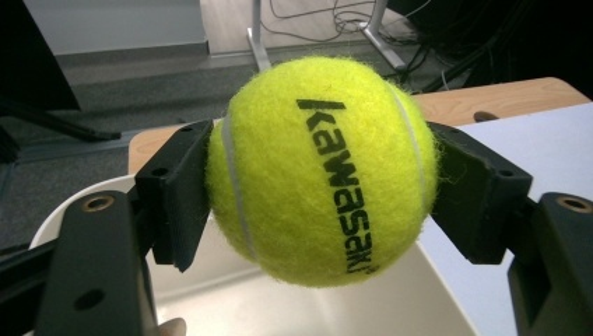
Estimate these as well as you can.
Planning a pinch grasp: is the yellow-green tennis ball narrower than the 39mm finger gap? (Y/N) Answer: N
